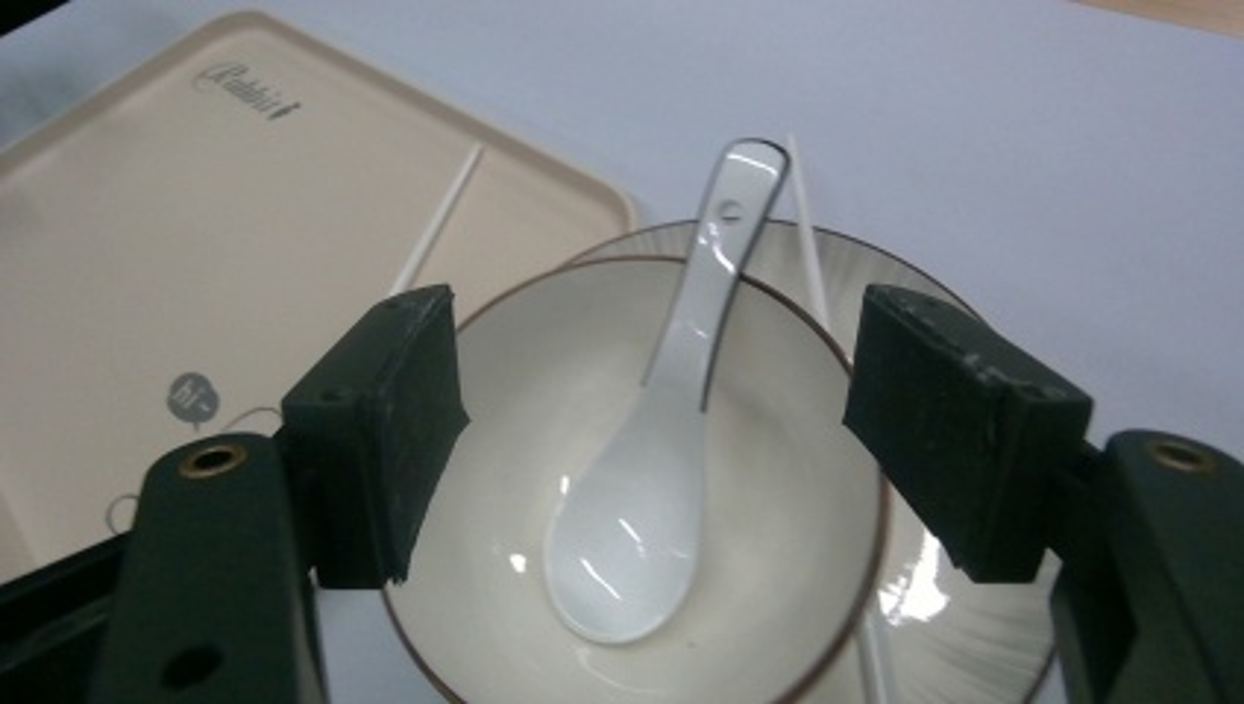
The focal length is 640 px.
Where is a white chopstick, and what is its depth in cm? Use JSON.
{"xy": [438, 221], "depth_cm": 29.0}
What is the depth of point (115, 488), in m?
0.243
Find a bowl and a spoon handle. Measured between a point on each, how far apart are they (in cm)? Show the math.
Bowl: at (555, 347), depth: about 17.9 cm
Spoon handle: at (749, 174), depth: about 15.6 cm
Gap across the image: about 6.5 cm
Depth gap = 17.9 - 15.6 = 2.3 cm
Distance = sqrt(gap across the image^2 + depth gap^2) = sqrt(6.5^2 + 2.3^2) = 6.9 cm
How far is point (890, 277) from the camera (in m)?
0.209
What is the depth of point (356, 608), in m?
0.195
